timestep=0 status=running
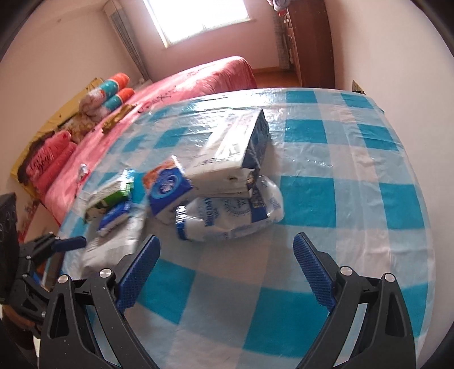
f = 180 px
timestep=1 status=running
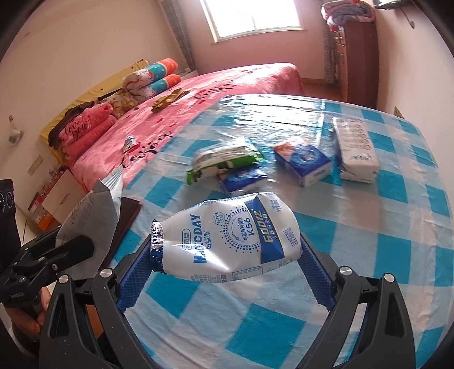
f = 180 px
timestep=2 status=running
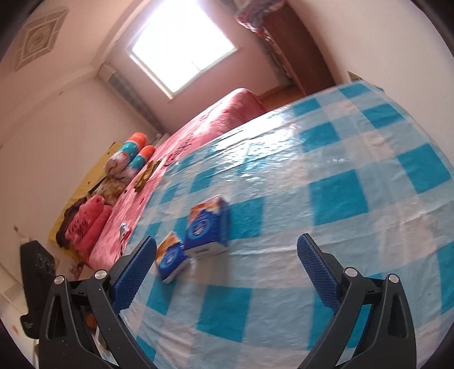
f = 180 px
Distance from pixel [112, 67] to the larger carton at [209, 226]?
about 369.2 cm
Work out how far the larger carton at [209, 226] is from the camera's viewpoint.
about 19.6 cm
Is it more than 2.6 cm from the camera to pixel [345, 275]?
yes
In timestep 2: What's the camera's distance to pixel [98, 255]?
about 101.0 cm
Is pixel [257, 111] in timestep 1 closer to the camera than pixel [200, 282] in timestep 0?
no
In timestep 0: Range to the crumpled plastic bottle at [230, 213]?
about 14.1 cm
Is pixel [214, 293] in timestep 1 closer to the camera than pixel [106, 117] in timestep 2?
yes
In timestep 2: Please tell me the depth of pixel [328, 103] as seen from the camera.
about 25.3 cm
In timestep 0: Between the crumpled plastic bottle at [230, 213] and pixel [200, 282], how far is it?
about 6.6 cm
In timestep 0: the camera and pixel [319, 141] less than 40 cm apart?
yes
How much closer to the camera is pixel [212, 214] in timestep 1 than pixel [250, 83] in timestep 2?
213.7 cm
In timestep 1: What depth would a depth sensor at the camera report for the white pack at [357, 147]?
about 18.6 cm
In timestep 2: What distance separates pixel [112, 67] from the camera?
about 212.7 cm
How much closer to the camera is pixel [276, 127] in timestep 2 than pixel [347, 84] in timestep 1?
73.7 cm
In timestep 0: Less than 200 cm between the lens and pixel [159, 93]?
yes
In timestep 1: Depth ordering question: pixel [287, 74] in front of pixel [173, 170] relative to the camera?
no
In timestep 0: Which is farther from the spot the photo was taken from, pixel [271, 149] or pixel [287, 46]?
pixel [287, 46]
